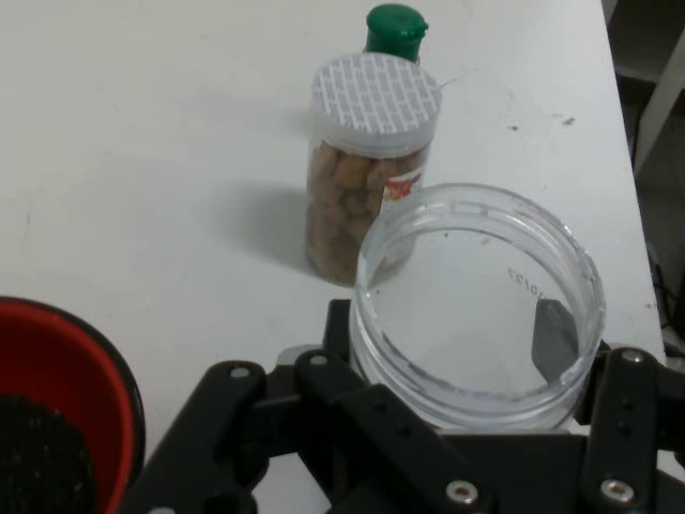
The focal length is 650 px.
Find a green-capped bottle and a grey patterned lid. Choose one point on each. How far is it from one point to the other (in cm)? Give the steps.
Green-capped bottle: pixel (396, 26), depth ≈ 39.4 cm
Grey patterned lid: pixel (375, 101), depth ≈ 31.4 cm
Offset across the image ≈ 6.6 cm
Depth offset = 39.4 − 31.4 = 8.0 cm
Straight-line distance = √(offset across the image² + depth offset²) = √(6.6² + 8.0²) = 10.4 cm
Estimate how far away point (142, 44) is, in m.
0.536
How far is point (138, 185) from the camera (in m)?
0.430
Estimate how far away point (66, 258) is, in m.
0.387
